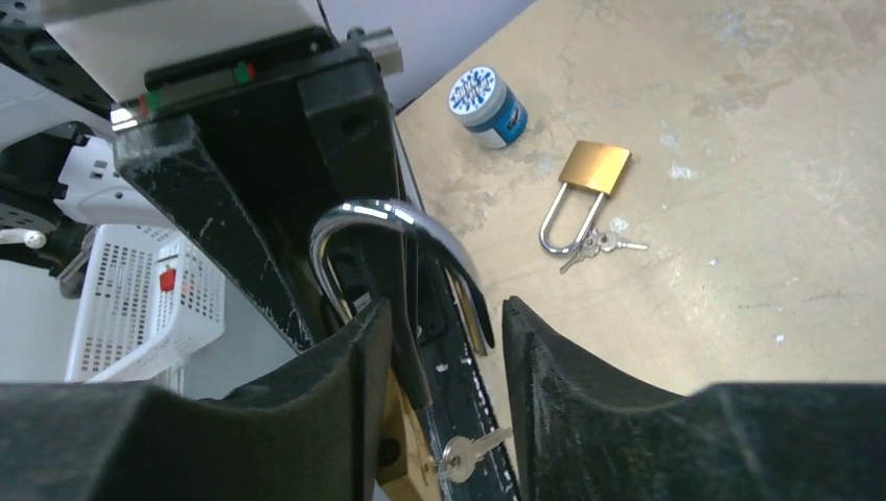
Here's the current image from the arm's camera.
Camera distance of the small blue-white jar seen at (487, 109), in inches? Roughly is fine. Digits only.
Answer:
18
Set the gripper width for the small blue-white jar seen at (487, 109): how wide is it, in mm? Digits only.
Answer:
60
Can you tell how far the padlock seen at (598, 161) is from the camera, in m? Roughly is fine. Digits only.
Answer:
0.43
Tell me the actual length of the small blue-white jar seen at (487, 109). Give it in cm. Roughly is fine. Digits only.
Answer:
9
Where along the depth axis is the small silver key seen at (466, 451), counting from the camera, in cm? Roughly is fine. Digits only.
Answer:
17
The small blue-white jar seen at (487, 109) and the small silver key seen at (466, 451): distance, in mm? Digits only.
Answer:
372
